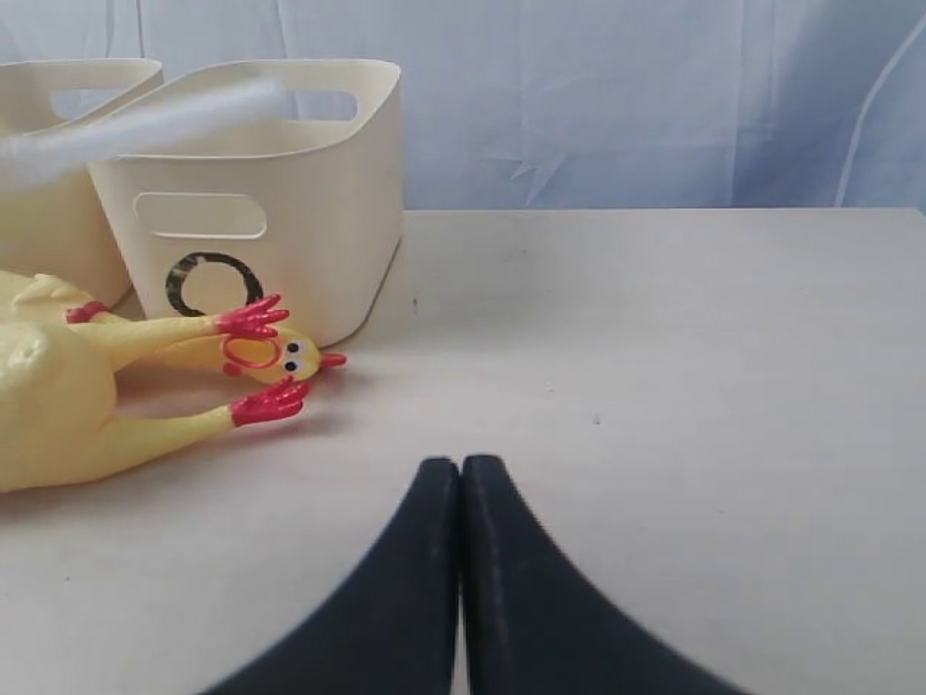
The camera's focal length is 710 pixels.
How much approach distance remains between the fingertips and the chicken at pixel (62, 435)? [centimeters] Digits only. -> 21.6
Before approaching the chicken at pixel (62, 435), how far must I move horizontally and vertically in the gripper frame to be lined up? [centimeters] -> left: 19.5 and down: 10.8
